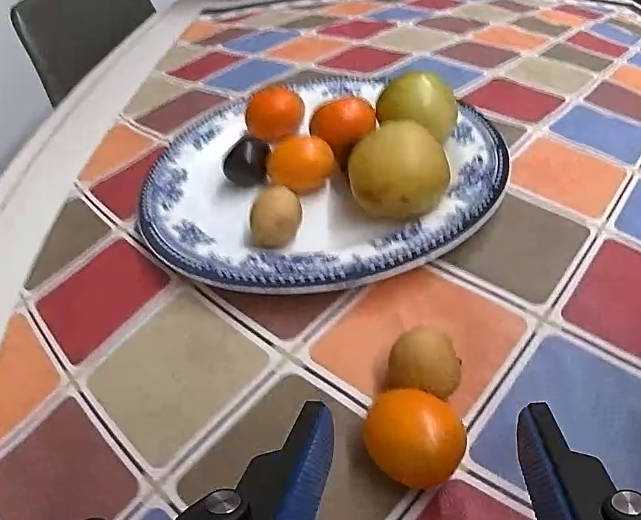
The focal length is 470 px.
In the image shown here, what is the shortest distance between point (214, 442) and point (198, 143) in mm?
212

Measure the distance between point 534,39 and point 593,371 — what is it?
0.421m

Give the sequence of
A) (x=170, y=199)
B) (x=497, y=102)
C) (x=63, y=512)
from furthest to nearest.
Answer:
1. (x=497, y=102)
2. (x=170, y=199)
3. (x=63, y=512)

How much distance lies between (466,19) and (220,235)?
435 mm

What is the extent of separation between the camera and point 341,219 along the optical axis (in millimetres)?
244

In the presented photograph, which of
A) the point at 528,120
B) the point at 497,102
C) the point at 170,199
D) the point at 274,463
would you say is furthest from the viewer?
the point at 497,102

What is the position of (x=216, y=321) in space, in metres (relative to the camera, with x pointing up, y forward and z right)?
(-0.027, 0.211, -0.048)

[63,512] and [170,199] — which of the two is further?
[170,199]

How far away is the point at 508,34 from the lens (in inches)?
17.67

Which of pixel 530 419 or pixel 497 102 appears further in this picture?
pixel 497 102

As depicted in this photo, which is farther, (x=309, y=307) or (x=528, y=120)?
(x=528, y=120)

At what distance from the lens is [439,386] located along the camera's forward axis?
15.4cm

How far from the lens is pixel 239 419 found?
0.174 metres

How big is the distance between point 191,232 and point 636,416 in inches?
8.84

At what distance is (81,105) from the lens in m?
0.458

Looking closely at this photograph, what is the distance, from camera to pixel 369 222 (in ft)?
0.780

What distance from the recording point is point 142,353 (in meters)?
0.204

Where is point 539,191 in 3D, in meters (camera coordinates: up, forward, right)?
(0.041, 0.245, 0.122)

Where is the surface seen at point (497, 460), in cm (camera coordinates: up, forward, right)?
(-7.0, 14.5, 6.0)

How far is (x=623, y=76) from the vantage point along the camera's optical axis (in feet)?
1.192

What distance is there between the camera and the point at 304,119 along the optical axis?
323mm

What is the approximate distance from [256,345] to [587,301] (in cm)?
14.8

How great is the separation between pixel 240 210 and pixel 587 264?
0.609 feet
